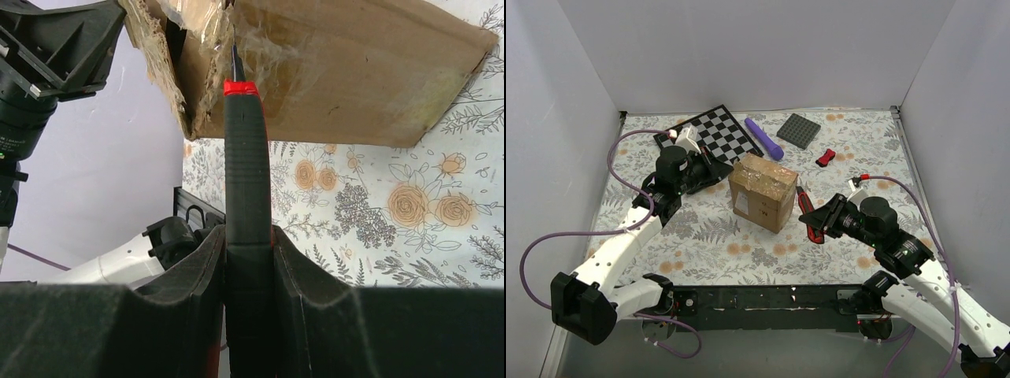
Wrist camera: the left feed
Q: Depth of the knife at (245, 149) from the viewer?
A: 11.4 centimetres
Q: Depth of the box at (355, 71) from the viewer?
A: 18.9 centimetres
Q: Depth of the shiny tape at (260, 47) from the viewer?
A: 15.2 centimetres
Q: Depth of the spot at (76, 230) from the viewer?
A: 73.4 centimetres
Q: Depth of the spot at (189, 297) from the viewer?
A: 6.5 centimetres
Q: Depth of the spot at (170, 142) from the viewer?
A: 81.5 centimetres
